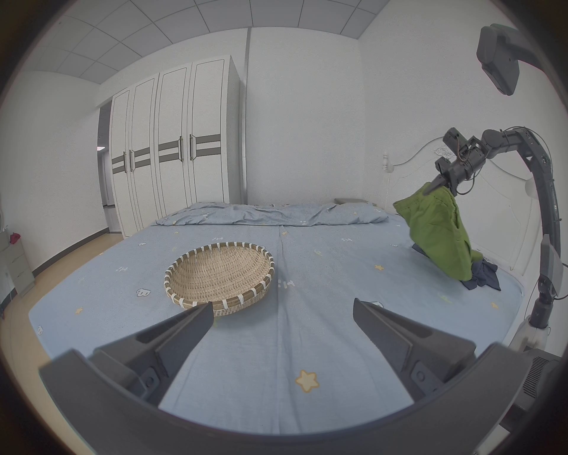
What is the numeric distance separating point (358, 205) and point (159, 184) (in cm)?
184.9

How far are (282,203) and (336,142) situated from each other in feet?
3.401

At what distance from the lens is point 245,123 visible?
1583mm

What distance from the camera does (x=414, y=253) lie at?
21.52 inches

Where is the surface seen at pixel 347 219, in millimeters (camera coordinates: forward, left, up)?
(932, -407, 53)

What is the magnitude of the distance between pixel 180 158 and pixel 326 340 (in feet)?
5.438

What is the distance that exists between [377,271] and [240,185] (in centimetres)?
173.8

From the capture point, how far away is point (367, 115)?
152.1 cm

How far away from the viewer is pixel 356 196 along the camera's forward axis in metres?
1.958

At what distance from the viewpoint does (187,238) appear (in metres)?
0.693

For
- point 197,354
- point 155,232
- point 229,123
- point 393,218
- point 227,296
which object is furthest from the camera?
point 229,123

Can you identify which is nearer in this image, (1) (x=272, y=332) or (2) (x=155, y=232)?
(1) (x=272, y=332)

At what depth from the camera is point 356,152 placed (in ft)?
5.822

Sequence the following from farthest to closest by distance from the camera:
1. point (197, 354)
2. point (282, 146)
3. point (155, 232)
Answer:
1. point (282, 146)
2. point (155, 232)
3. point (197, 354)

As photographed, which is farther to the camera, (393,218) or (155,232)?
(393,218)

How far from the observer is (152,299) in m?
0.306

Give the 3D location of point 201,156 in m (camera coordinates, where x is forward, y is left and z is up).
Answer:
(1.222, 0.749, 0.651)

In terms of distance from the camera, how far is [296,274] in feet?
1.470

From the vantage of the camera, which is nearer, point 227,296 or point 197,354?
point 197,354

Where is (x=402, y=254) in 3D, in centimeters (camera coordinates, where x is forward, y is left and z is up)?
(54.9, -50.4, -11.2)

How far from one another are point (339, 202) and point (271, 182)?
2.817ft

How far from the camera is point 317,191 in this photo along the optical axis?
1913 mm

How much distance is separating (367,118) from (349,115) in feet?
0.765
